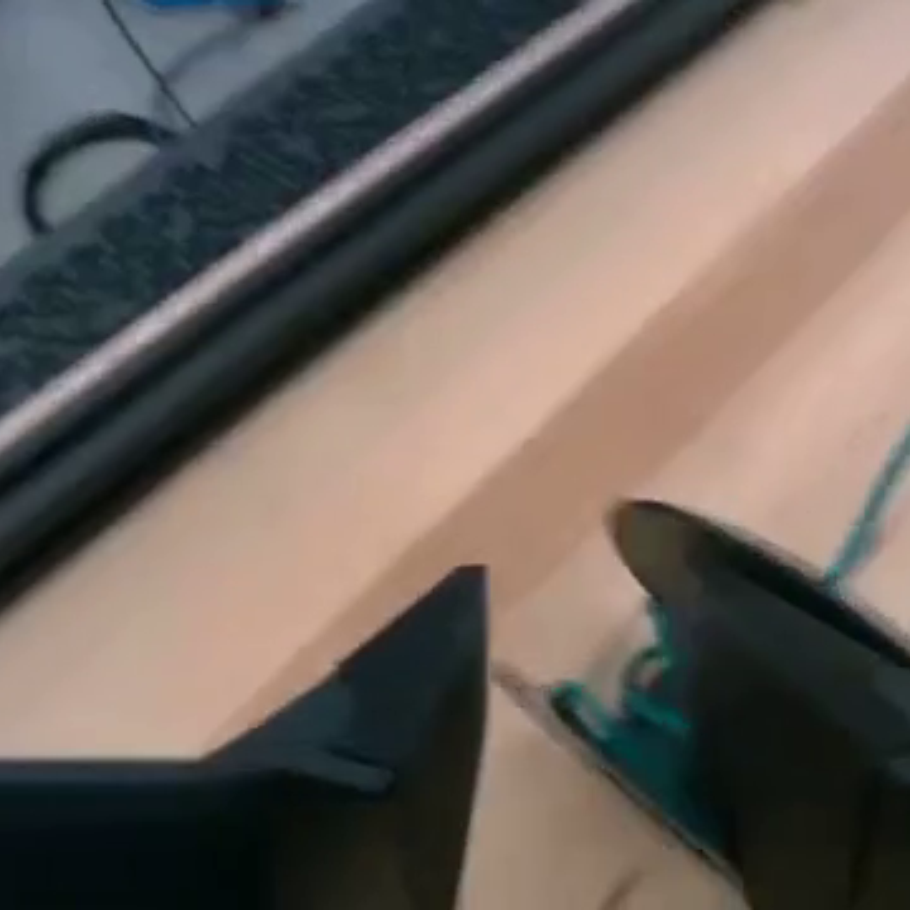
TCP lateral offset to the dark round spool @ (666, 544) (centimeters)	1.1 to the right
